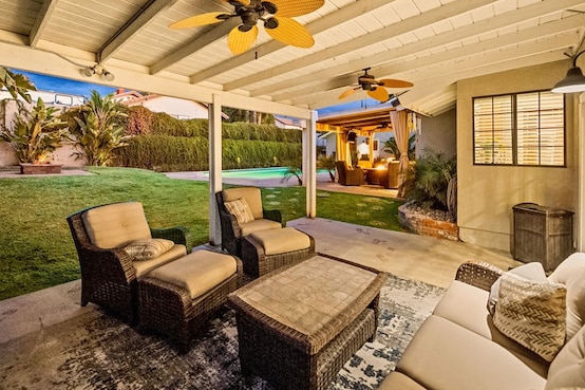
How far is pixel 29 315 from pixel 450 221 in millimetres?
6427

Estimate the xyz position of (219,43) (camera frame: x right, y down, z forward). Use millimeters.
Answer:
(-896, -1836, 3424)

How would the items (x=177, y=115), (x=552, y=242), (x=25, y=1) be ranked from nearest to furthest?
(x=25, y=1), (x=552, y=242), (x=177, y=115)

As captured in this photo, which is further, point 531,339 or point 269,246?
point 269,246

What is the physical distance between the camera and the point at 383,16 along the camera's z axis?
9.41 ft

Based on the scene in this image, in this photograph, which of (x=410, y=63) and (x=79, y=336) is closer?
(x=79, y=336)

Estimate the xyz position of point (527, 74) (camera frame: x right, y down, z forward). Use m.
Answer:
(3.68, -1.89, 4.66)

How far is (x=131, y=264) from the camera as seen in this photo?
265 cm

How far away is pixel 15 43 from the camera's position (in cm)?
289

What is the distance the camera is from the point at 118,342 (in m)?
2.40

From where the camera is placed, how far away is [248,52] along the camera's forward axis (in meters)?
3.73

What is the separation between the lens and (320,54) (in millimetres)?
3763

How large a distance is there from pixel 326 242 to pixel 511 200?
123 inches

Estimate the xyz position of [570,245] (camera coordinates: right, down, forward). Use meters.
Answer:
(3.97, 0.72, 4.29)

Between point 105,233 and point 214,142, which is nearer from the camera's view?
point 105,233

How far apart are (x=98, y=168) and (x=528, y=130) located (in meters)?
9.53

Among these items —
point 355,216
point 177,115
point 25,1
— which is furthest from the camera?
point 177,115

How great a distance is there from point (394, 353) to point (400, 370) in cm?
99

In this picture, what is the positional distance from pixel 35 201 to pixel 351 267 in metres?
7.23

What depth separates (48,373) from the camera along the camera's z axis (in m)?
2.03

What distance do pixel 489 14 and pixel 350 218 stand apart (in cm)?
495

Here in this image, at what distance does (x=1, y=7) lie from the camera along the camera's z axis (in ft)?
7.98

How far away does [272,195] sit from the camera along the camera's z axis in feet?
33.8
